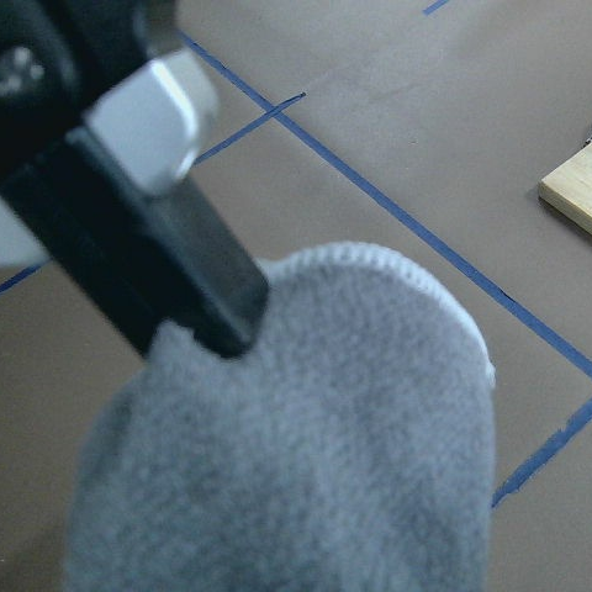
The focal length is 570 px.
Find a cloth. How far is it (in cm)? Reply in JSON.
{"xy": [320, 461], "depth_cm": 9.6}
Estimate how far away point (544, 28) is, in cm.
58.1
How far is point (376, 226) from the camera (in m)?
0.476
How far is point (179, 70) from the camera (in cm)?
8.6
